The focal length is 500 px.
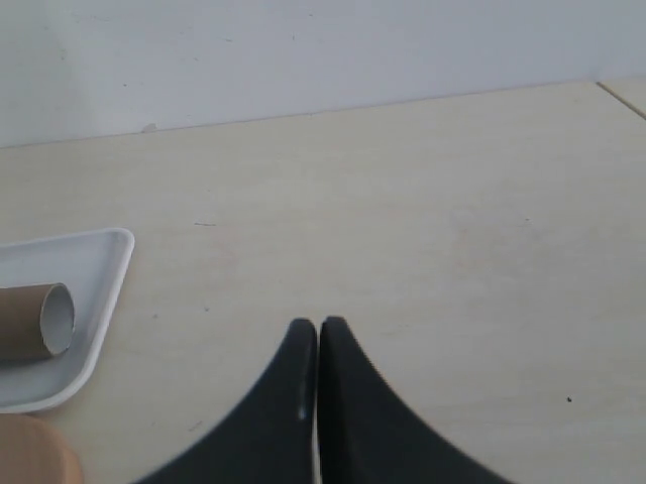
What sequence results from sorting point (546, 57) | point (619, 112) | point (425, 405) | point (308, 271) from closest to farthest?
1. point (425, 405)
2. point (308, 271)
3. point (619, 112)
4. point (546, 57)

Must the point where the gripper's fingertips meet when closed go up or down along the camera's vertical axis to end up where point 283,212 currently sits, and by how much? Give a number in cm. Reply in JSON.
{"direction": "up", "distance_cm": 4.1}

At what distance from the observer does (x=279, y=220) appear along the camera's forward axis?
0.47 metres

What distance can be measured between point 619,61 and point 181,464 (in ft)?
2.43

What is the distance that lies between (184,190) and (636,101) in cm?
53.1

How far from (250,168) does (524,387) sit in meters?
0.37

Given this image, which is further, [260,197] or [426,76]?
[426,76]

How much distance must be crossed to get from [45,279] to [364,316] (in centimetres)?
27.8

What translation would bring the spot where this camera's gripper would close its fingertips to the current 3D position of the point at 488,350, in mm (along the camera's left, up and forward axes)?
(-108, -51, 201)

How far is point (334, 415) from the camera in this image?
80 millimetres

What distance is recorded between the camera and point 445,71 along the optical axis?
641 millimetres

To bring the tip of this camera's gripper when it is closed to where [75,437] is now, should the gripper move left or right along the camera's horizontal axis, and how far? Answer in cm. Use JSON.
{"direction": "left", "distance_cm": 14.8}

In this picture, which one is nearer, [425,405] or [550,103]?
[425,405]

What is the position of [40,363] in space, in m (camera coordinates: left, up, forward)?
(0.197, -0.100, 0.354)

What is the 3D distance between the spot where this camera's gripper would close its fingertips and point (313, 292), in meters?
0.26

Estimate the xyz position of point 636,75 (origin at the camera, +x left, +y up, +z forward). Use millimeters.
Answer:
(-409, 191, 651)

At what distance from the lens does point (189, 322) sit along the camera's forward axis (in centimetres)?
37.3

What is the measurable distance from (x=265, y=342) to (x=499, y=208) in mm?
240

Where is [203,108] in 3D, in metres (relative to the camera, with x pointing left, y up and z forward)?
(0.156, 0.150, 0.661)

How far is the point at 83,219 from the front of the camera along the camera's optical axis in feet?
1.68

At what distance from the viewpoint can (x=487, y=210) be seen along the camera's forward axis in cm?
44.5

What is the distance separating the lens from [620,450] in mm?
260

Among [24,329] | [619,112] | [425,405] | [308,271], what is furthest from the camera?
[619,112]

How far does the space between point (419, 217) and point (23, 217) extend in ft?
1.34

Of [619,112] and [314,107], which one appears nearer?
[619,112]

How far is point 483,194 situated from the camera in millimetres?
467

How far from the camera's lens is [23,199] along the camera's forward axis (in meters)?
0.56
